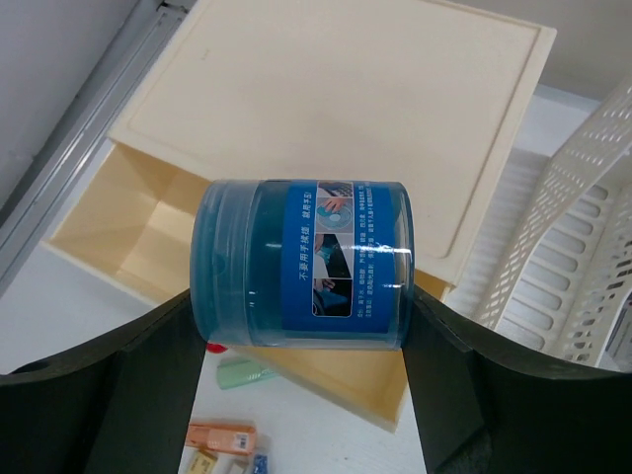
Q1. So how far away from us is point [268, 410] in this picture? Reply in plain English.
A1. The distance between the camera and point [268, 410] comes out to 41.1 cm.

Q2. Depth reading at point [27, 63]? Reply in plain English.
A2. In this image, the depth of point [27, 63] is roughly 54.5 cm.

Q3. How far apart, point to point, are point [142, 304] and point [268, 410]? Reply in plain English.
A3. Measured point to point, point [142, 304] and point [268, 410] are 19.3 cm apart.

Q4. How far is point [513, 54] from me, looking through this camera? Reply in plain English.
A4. The depth of point [513, 54] is 22.8 cm.

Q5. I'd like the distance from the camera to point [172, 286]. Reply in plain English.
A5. The image puts point [172, 286] at a depth of 28.9 cm.

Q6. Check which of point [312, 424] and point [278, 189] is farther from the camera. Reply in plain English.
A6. Of point [312, 424] and point [278, 189], the one farther from the camera is point [312, 424].

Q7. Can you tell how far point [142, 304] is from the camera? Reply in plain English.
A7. The distance between the lens and point [142, 304] is 46.0 cm.

